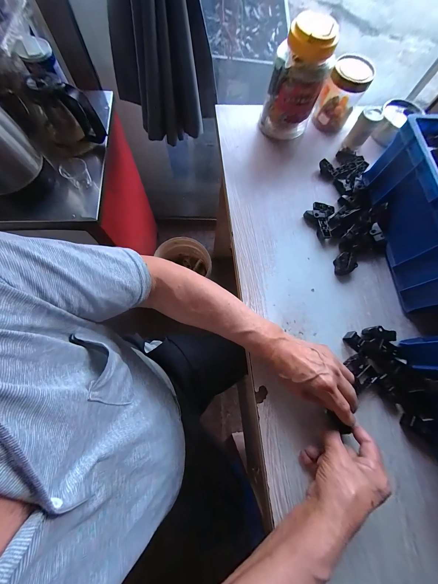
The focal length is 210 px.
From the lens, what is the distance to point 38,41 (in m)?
0.42

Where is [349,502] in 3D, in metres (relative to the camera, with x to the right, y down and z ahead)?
(0.145, 0.235, 0.234)

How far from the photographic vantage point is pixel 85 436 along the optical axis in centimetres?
20.9

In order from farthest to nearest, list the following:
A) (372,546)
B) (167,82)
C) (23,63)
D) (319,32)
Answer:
1. (167,82)
2. (23,63)
3. (319,32)
4. (372,546)

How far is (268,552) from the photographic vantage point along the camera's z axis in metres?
0.23

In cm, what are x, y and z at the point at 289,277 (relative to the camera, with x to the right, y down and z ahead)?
(13.6, -2.7, 40.6)

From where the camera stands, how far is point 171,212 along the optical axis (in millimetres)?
1202

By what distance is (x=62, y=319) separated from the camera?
0.734ft

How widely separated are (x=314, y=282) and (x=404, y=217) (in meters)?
0.20

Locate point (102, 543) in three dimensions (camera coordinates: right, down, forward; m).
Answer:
(-0.110, 0.238, 0.199)

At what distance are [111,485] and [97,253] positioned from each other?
0.26 metres

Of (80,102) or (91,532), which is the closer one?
(91,532)

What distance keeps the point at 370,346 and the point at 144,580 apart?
0.82 meters

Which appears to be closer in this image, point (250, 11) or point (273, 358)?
point (273, 358)

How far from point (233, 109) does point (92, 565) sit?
2.560 feet

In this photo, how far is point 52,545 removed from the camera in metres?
0.16

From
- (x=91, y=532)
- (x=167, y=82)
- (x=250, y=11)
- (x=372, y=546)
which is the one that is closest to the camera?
(x=91, y=532)

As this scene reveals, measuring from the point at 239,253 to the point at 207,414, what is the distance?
3.111 ft

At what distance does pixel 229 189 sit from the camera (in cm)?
45.2

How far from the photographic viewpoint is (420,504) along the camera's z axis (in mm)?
315

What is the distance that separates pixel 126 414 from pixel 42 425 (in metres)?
0.13

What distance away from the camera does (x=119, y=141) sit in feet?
2.32

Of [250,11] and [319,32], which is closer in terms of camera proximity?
[319,32]
